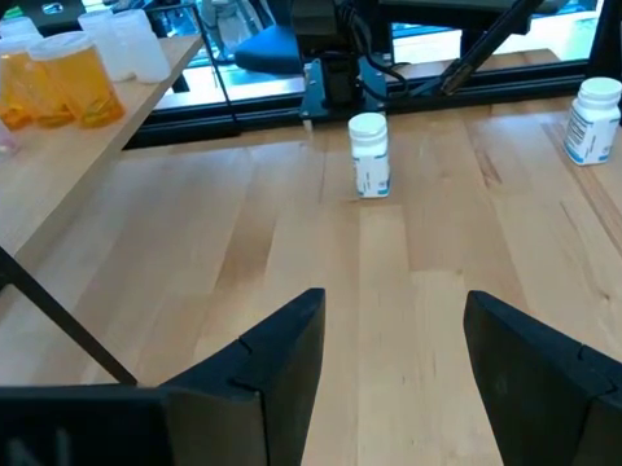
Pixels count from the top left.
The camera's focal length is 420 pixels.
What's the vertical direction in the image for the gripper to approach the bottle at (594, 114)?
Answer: Up
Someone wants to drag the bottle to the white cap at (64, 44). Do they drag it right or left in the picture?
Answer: Left
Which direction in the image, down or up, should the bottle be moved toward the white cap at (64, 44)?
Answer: Up
